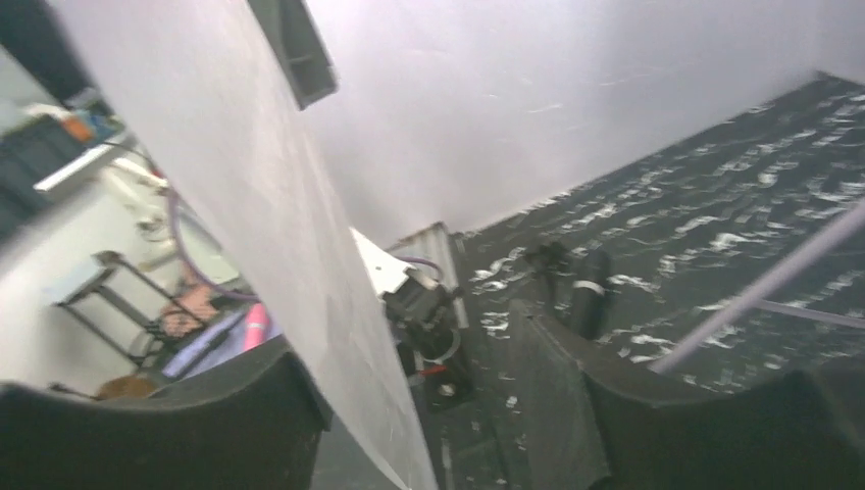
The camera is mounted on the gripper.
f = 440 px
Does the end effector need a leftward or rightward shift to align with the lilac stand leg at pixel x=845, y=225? Right for the lilac stand leg at pixel x=845, y=225.
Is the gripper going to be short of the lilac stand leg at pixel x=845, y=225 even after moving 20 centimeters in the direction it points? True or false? False.
